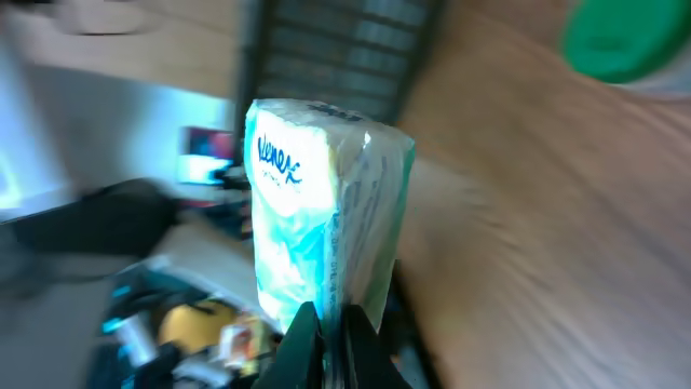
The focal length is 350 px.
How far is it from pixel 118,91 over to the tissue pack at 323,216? 310.8 centimeters
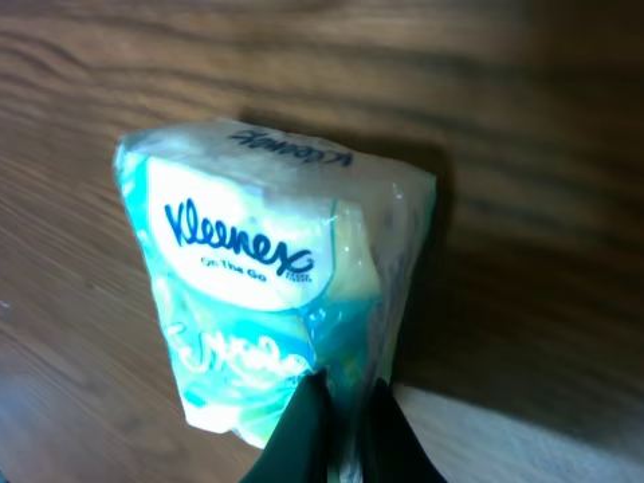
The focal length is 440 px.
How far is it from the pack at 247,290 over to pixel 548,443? 6.9 centimeters
